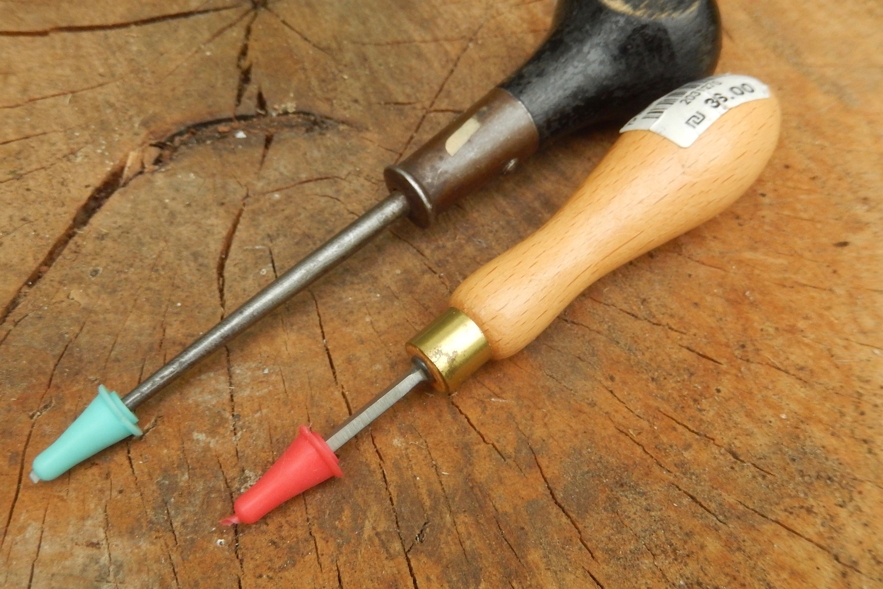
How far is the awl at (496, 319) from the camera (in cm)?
19.0
